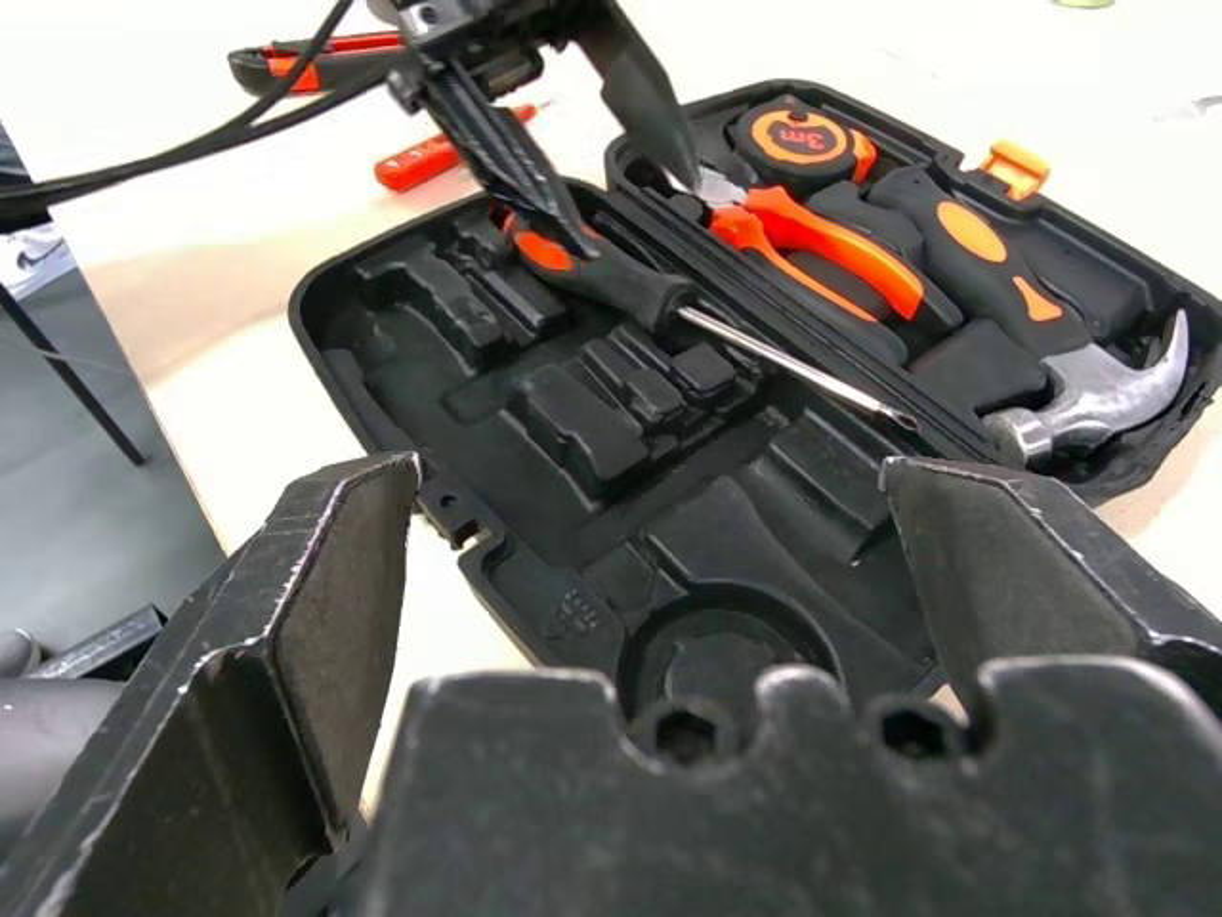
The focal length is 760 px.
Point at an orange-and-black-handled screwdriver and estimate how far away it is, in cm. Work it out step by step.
Pixel: (655, 297)
Edge pixels: (507, 225), (915, 429)
Apparent size = sqrt((915 - 507)^2 + (429 - 225)^2) = 456 px
Physical size ≈ 17.3 cm
Depth = focal length * physical size / apparent size = 760 * 17.3 / 456 = 28.8 cm
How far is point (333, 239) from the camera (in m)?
0.331
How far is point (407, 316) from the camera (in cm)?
29.4
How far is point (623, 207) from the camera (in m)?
0.309
